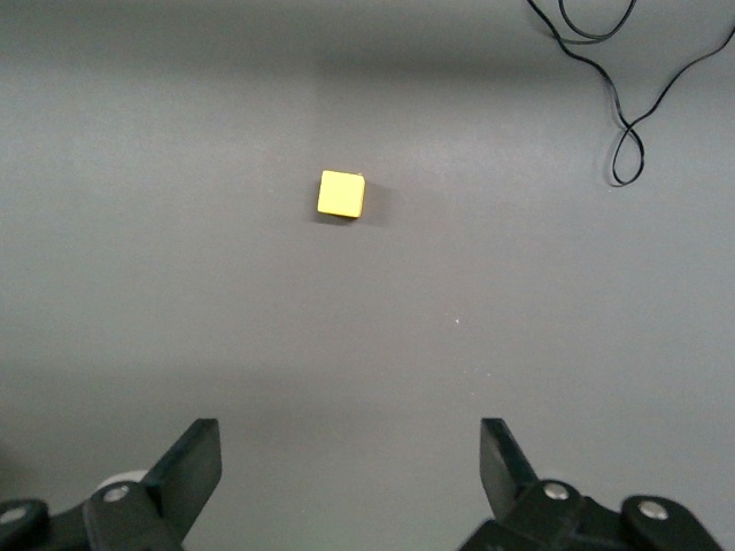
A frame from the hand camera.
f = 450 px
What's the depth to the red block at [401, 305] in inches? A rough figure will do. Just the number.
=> not visible
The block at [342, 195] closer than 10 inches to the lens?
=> nope
